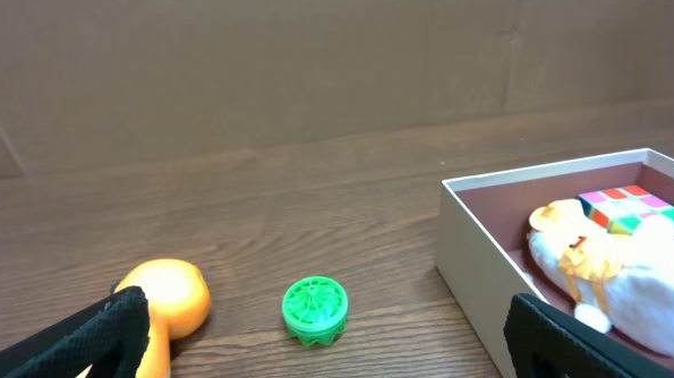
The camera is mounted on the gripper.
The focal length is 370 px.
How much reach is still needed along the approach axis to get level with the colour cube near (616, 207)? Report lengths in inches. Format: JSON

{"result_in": 7.5}

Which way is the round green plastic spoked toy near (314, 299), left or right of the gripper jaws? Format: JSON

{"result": "left"}

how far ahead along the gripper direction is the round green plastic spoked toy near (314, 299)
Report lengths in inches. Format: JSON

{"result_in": 5.7}

